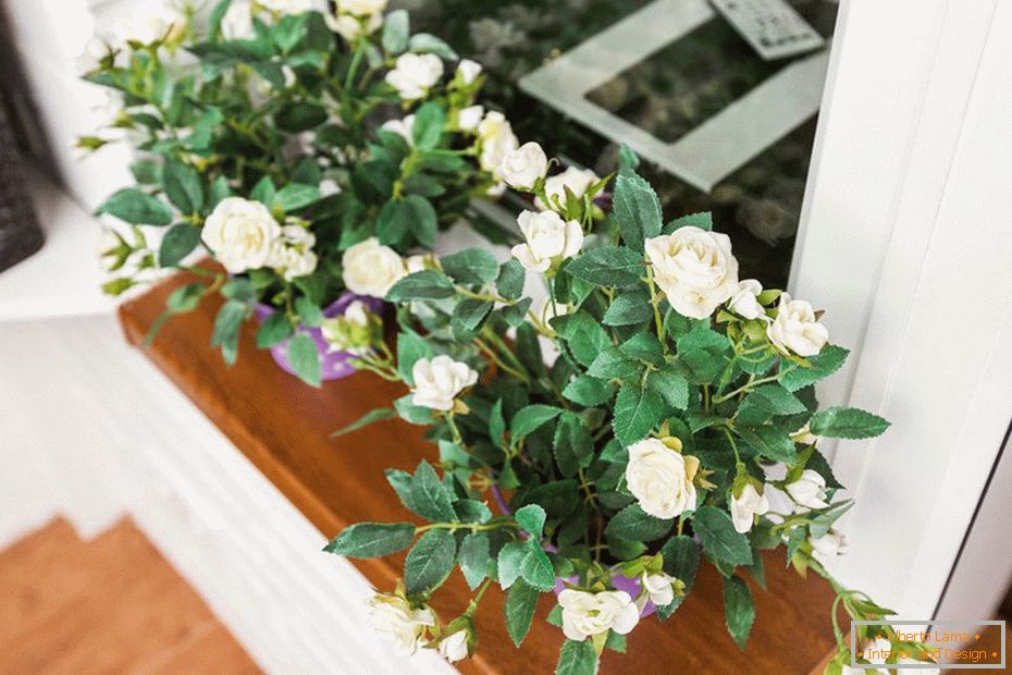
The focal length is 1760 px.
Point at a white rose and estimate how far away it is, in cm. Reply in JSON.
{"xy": [693, 269], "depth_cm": 79.5}
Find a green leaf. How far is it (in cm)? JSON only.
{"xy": [372, 539], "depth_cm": 89.2}
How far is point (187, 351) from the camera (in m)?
1.179
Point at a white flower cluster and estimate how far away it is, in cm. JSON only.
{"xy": [257, 240], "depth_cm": 99.4}
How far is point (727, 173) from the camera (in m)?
1.061
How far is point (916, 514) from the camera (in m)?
0.958
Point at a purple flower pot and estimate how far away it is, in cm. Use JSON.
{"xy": [562, 581], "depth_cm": 94.1}
